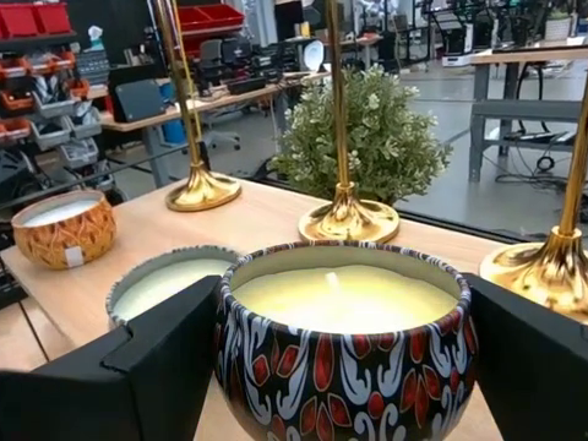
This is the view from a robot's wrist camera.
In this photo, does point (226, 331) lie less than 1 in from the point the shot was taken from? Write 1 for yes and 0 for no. 0
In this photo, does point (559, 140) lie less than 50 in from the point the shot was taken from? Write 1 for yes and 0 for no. 0
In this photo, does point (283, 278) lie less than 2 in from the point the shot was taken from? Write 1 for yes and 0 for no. 0
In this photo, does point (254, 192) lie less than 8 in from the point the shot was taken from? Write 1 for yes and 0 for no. 0
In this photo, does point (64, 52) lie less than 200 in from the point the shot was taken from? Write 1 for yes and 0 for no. 1
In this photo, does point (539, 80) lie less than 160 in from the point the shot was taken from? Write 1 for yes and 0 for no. 1
